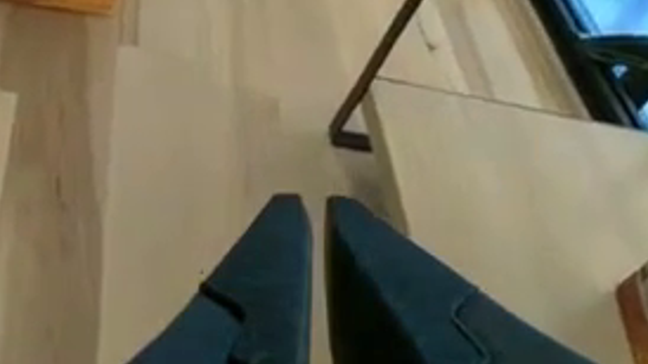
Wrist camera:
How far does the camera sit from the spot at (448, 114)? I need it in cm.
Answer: 38.8 cm
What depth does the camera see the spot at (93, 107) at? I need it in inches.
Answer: 14.0 in
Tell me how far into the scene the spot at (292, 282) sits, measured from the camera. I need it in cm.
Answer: 7.8 cm
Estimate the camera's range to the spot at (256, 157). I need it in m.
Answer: 0.381 m
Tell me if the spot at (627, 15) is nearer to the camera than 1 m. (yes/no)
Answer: no
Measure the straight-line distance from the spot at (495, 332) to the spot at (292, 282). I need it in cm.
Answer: 2.0 cm
